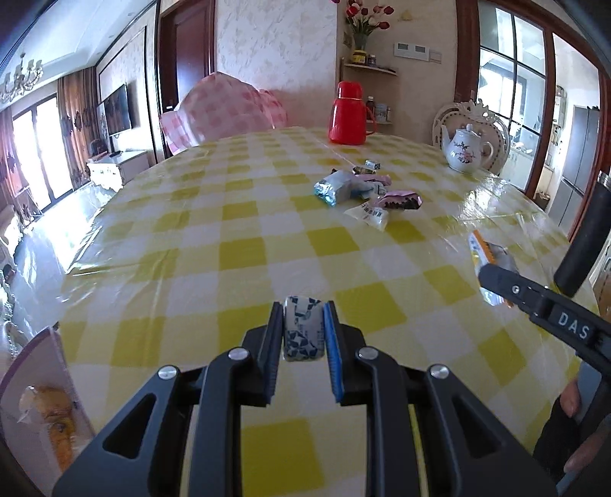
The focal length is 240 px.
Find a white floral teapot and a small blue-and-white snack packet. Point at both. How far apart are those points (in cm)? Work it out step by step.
White floral teapot: pixel (464, 149), depth: about 57.3 cm
Small blue-and-white snack packet: pixel (302, 329), depth: about 11.1 cm
Gap in the image plane: about 62.6 cm
Depth gap = 57.3 - 11.1 = 46.2 cm
Straight-line distance = sqrt(gap in the image plane^2 + depth gap^2) = sqrt(62.6^2 + 46.2^2) = 77.8 cm
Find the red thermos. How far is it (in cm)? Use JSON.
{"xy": [346, 115], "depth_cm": 71.0}
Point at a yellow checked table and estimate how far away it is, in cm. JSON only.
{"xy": [237, 245], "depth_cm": 29.0}
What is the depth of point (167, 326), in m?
0.187
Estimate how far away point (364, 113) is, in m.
0.723
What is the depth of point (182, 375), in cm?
6.8
